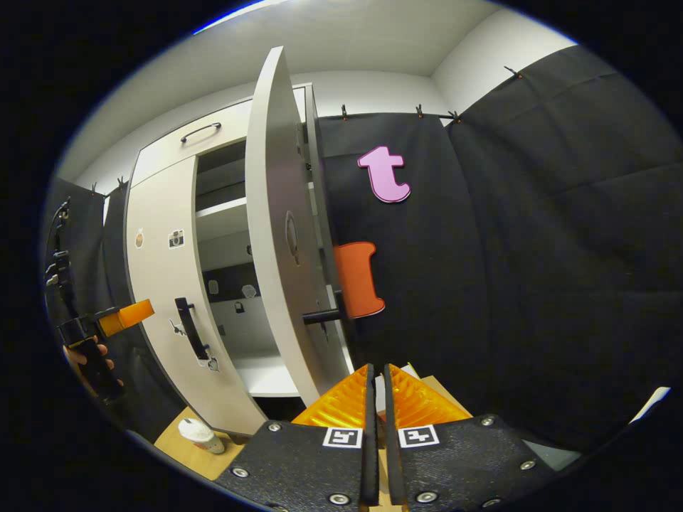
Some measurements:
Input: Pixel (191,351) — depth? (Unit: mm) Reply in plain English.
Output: The depth is 301 millimeters.
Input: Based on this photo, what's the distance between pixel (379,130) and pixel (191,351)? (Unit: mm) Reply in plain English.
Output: Somewhere around 900 millimeters.
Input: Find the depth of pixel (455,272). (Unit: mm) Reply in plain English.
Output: Roughly 647 millimeters.
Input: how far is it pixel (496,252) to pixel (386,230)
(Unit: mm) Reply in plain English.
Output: Roughly 381 millimeters.
